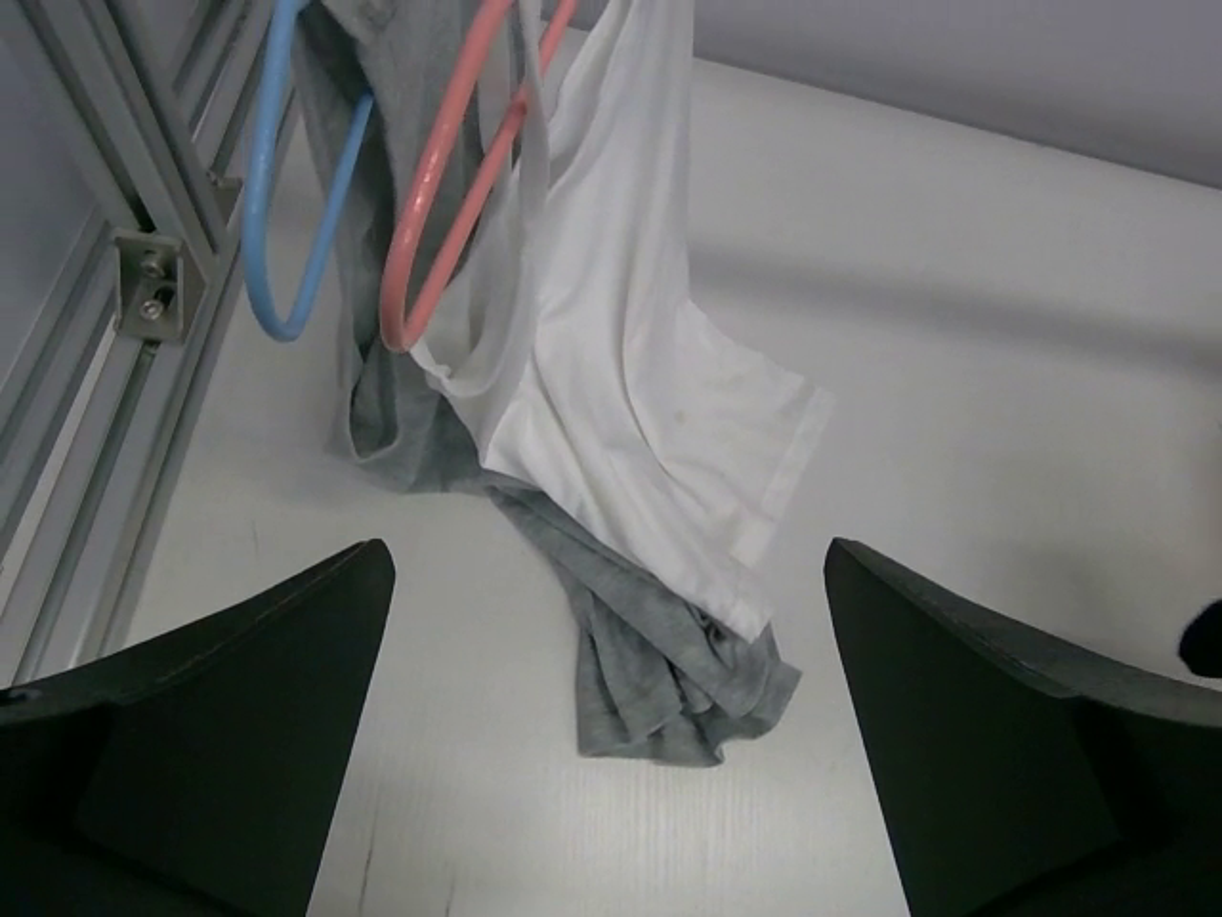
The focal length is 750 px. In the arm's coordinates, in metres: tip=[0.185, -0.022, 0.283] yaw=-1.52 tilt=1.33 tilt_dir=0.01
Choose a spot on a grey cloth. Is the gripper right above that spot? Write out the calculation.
Grey cloth: at (673, 686)
Spot straight below the gripper: (524, 720)
Gap right in the image ~ 0.074 m
Gap up in the image ~ 0.015 m
Image right, in the arm's axes = (cos(yaw), sin(yaw)) = (cos(-1.52), sin(-1.52)) = (0.051, -0.999)
Image up, in the arm's axes = (-sin(yaw), cos(yaw)) = (0.999, 0.051)
Move = gap right * image right + gap up * image up = 0.074 * (0.051, -0.999) + 0.015 * (0.999, 0.051) = (0.019, -0.073) m
Goal = tip + move = (0.185, -0.022) + (0.019, -0.073) = (0.204, -0.095) m
Length of the move = sqrt(0.019**2 + (-0.073)**2) = 0.075 m
Lined up (within 0.02 m)? 0.075 >= 0.02, so no
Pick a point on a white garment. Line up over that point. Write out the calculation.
White garment: at (596, 386)
Spot straight below the gripper: (524, 720)
Gap right in the image ~ 0.030 m
Gap up in the image ~ 0.185 m
Image right, in the arm's axes = (cos(yaw), sin(yaw)) = (cos(-1.52), sin(-1.52)) = (0.051, -0.999)
Image up, in the arm's axes = (-sin(yaw), cos(yaw)) = (0.999, 0.051)
Move = gap right * image right + gap up * image up = 0.030 * (0.051, -0.999) + 0.185 * (0.999, 0.051) = (0.186, -0.021) m
Goal = tip + move = (0.185, -0.022) + (0.186, -0.021) = (0.371, -0.043) m
Length of the move = sqrt(0.186**2 + (-0.021)**2) = 0.187 m
Lined up already (within 0.02 m)? 0.187 >= 0.02, so no
